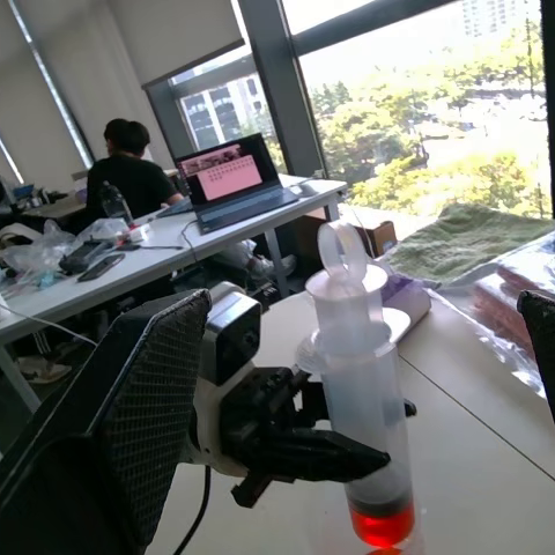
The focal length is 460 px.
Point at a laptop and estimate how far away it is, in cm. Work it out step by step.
Position in the image: (232, 179)
Opposite edges: (191, 196), (274, 167)
Size in pixels = sqrt((274 - 191)^2 + (196 - 167)^2) = 88 px
Real size ≈ 32.1 cm
Depth = focal length * real size / size in pixels = 460 * 32.1 / 88 = 167.8 cm
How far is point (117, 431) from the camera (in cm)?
6.1
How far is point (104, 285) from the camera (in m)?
1.266
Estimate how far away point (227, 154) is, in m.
1.655
